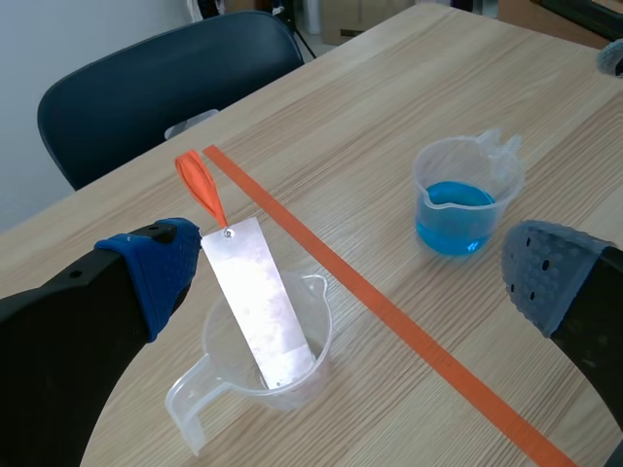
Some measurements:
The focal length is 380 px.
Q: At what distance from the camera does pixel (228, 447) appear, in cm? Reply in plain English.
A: About 30.2cm.
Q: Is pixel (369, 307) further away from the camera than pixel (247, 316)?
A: yep
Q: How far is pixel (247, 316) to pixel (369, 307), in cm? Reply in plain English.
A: About 12.2cm, straight-line.
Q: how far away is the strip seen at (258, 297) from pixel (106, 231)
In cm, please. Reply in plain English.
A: ~27.6cm
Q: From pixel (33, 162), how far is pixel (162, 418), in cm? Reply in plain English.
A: Estimated: 111.7cm.
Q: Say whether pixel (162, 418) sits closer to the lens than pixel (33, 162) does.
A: yep
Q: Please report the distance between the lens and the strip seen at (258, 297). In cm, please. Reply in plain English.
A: Around 29.2cm.
